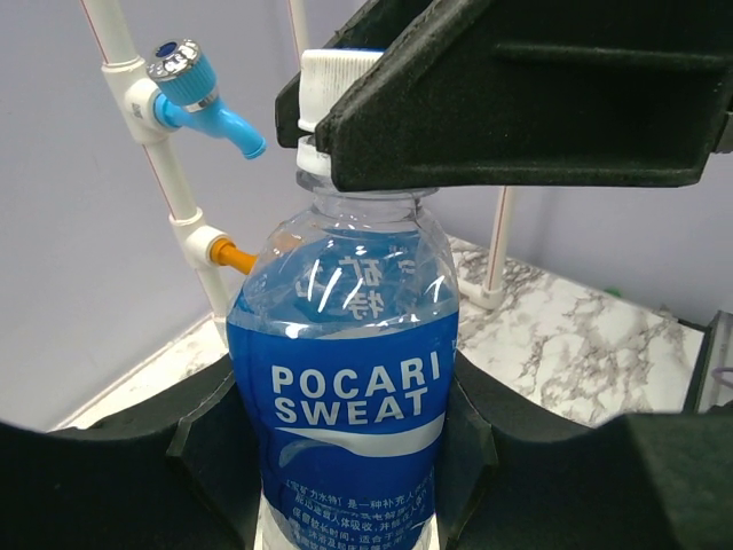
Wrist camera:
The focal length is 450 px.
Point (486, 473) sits 6 cm from the camera.
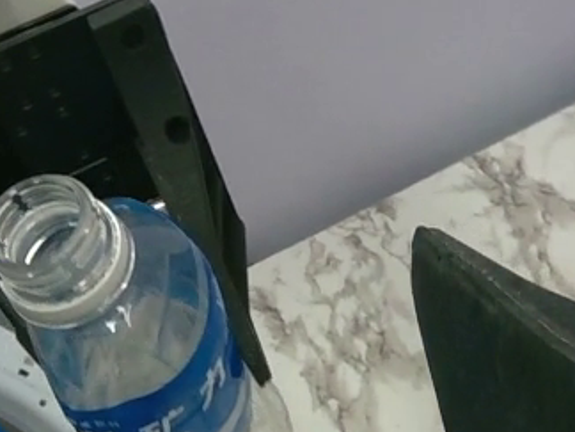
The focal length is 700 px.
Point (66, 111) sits 23 cm from the camera.
